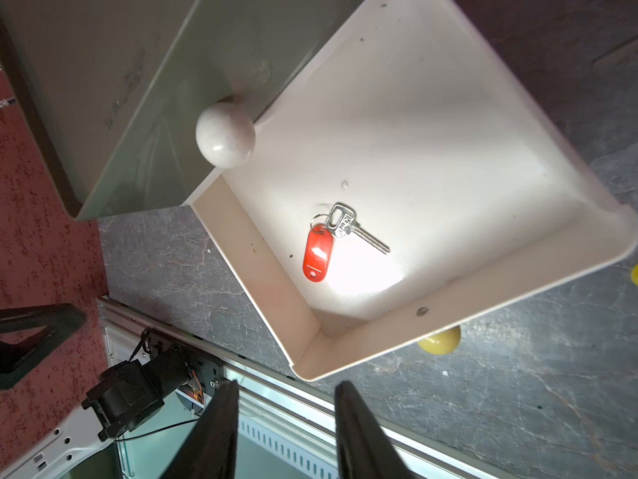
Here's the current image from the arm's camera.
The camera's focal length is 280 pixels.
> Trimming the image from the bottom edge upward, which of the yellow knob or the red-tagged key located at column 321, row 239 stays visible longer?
the red-tagged key
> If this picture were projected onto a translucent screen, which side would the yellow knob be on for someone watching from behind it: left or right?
left
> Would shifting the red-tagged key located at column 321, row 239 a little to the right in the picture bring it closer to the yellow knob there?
yes
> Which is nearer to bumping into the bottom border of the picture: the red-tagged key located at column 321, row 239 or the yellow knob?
the yellow knob
